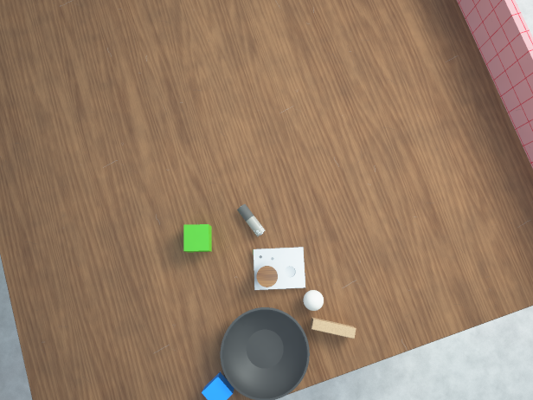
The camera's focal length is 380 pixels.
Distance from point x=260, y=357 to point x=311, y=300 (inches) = 6.1 inches
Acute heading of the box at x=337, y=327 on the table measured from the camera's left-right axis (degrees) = 12°
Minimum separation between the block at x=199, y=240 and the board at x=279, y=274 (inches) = 3.4 inches
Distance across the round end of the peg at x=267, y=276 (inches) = 1.6 inches
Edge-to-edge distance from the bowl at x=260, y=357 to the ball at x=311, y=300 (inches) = 1.4 inches
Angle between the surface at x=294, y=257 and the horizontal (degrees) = 0°
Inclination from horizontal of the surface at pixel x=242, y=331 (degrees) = 31°
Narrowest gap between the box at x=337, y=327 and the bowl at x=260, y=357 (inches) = 0.7 inches
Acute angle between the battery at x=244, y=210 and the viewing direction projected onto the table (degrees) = 40°
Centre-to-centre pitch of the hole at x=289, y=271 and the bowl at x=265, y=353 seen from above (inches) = 6.2 inches
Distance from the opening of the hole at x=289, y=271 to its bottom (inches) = 0.3 inches
